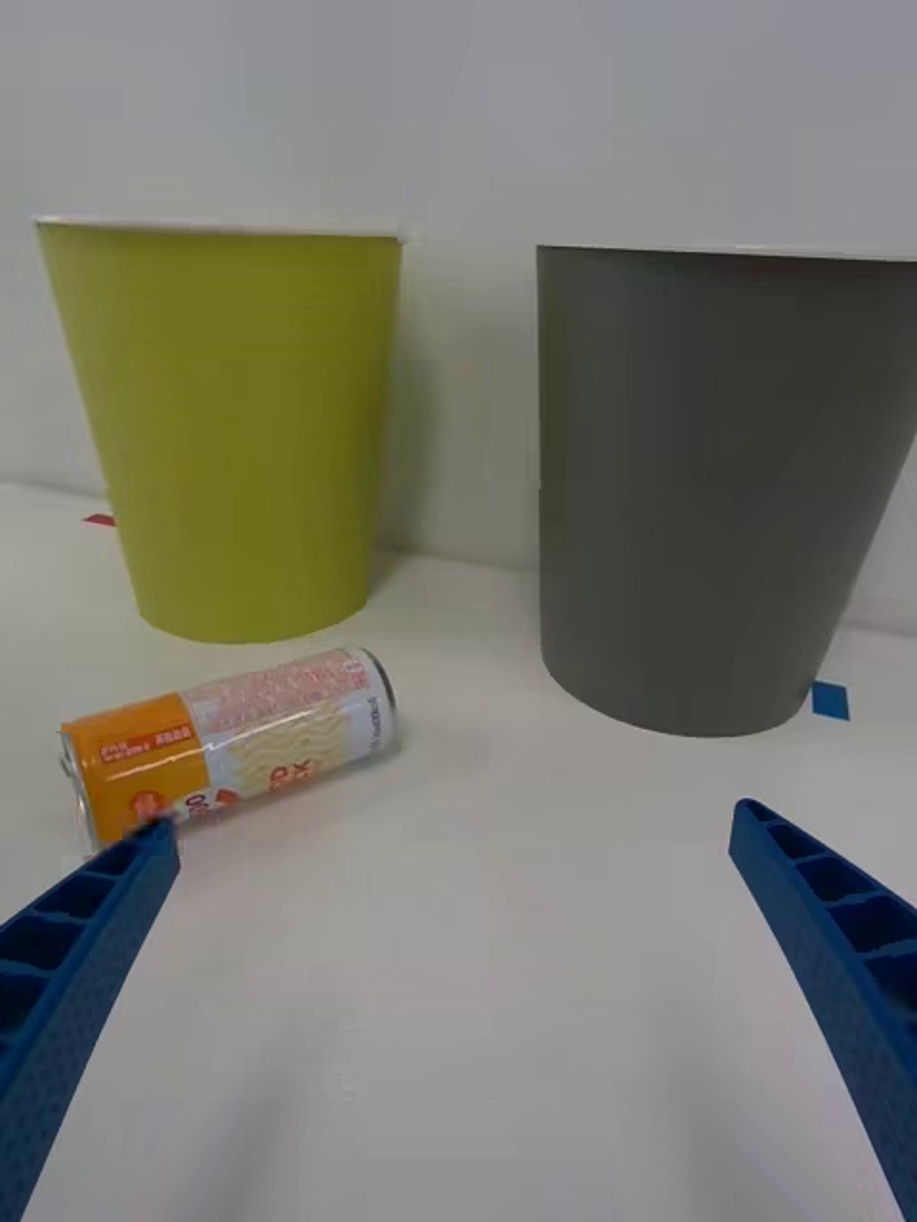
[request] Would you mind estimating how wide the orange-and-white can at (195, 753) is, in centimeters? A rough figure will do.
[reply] 5 centimeters
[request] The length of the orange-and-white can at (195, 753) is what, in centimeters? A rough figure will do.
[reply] 13 centimeters
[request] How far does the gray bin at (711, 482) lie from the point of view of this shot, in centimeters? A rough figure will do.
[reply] 32 centimeters
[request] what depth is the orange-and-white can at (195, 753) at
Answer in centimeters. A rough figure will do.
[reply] 29 centimeters
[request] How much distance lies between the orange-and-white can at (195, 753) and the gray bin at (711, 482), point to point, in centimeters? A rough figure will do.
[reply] 24 centimeters
